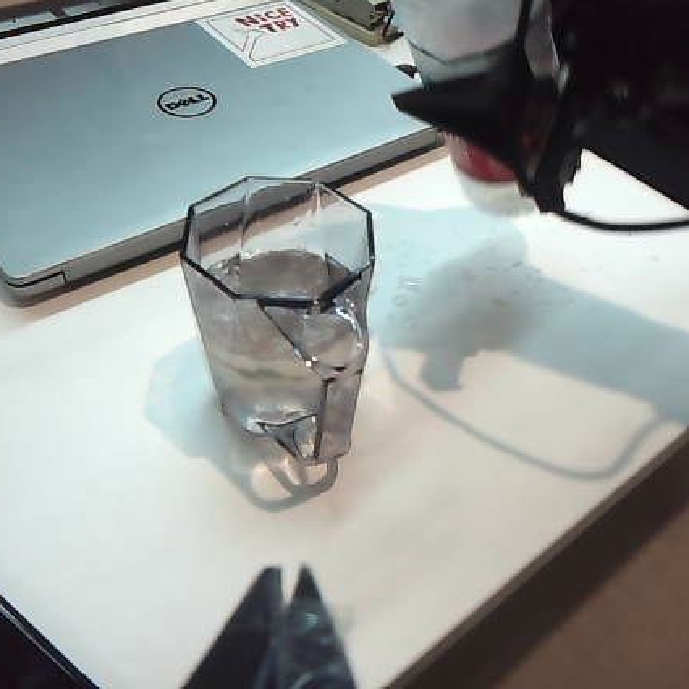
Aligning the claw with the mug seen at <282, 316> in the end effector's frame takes 2.0 centimetres left and 5.6 centimetres down.
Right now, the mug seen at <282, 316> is 17.8 centimetres from the gripper tips.
